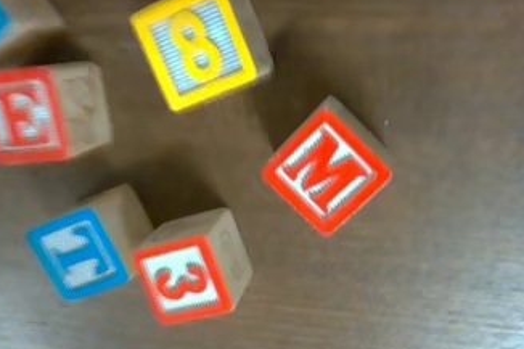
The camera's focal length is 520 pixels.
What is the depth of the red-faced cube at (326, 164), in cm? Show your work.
Real size ≈ 3.1 cm
Edge pixels: (293, 133), (365, 202)
Size in the image = √((365 - 293)² + (202 - 133)²) = 100 px
Distance from the camera = focal length · real size / size in the image = 520 · 3.1 / 100 = 16.1 cm
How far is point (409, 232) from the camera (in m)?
0.197
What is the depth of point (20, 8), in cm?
16.9
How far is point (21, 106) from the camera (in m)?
0.169
